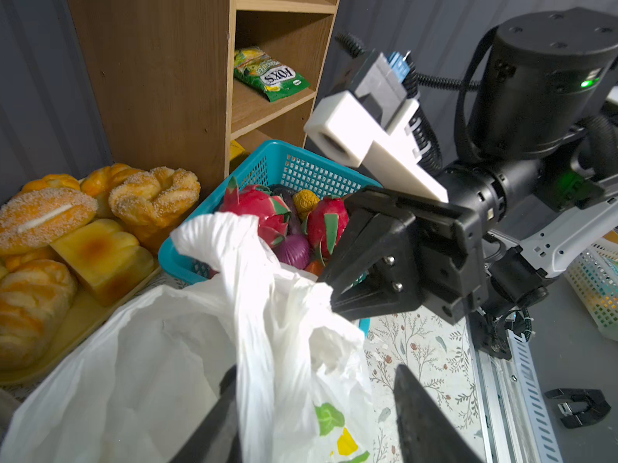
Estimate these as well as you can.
[INFO] nearer item, point (434, 193) vs point (30, 27): point (434, 193)
[INFO] point (543, 49) distance from lens (centimeters): 12.2
[INFO] point (577, 270) depth (from camera) (centimeters): 62.6
[INFO] lens-to-point (393, 127) distance (centimeters): 13.6
[INFO] point (550, 54) camera range (centimeters): 11.8
[INFO] est. distance point (577, 270) to point (30, 27) (centimeters): 112.6
[INFO] depth reading for point (598, 56) (centimeters): 11.3
